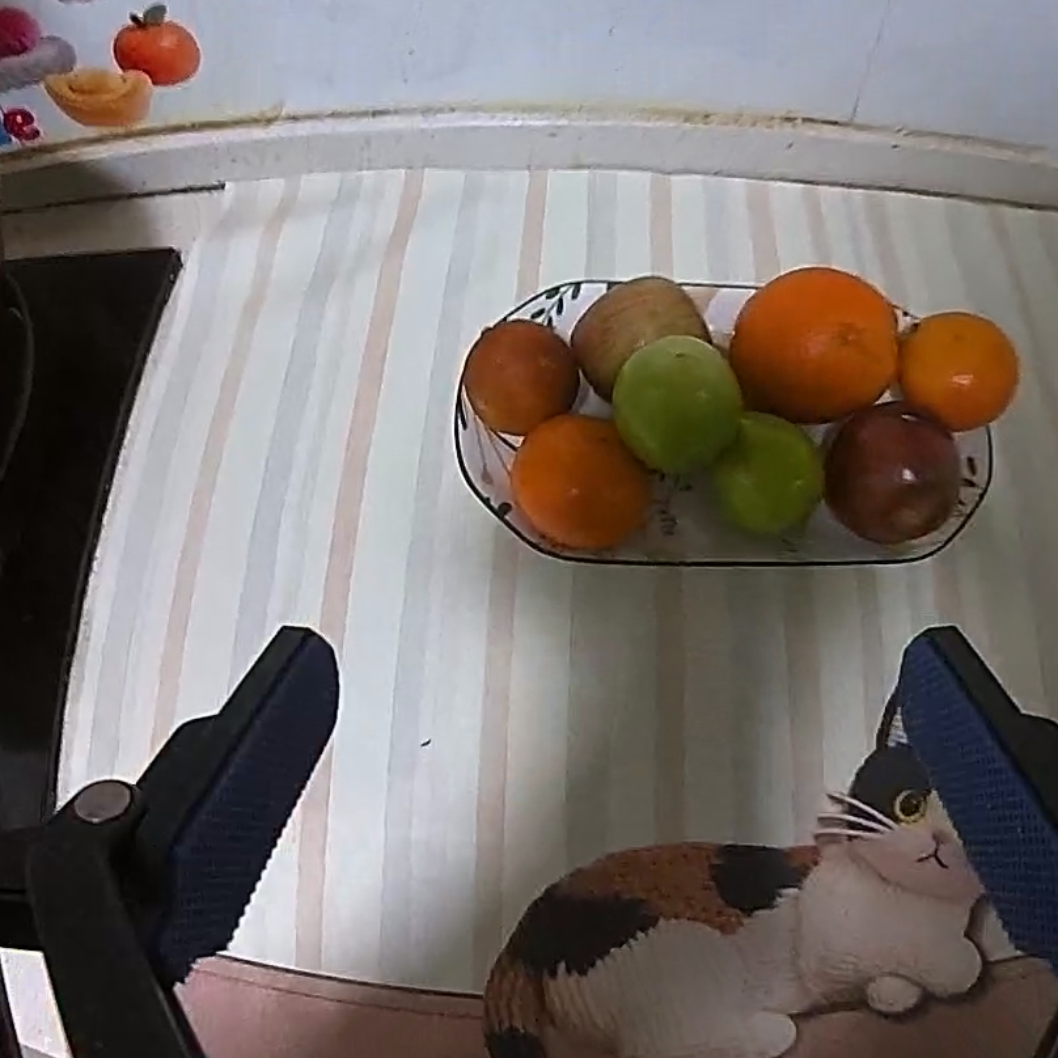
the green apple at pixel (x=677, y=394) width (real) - 5.5 cm
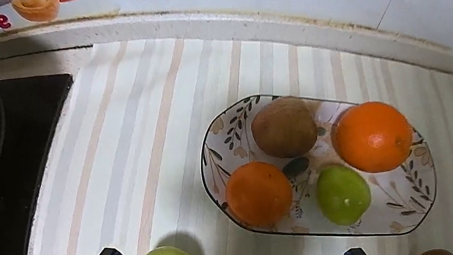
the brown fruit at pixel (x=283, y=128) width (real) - 6.3 cm
